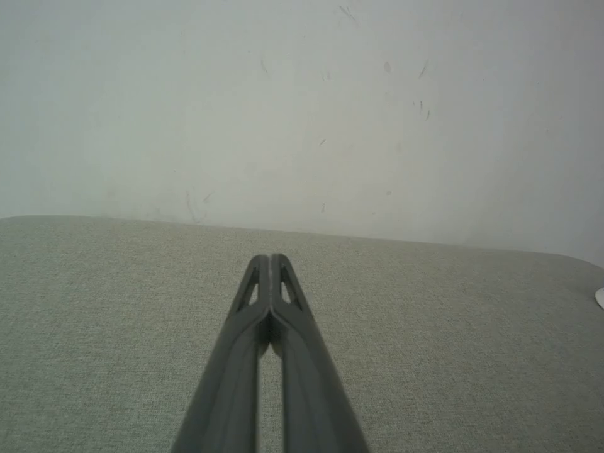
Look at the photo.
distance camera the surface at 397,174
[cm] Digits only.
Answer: 62.2
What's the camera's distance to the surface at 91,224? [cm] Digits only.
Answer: 42.1
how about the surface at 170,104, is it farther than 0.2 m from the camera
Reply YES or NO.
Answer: YES
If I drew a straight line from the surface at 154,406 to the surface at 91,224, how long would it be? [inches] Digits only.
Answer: 12.7
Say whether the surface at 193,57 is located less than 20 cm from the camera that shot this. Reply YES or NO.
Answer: NO
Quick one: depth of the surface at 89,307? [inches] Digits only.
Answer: 10.7
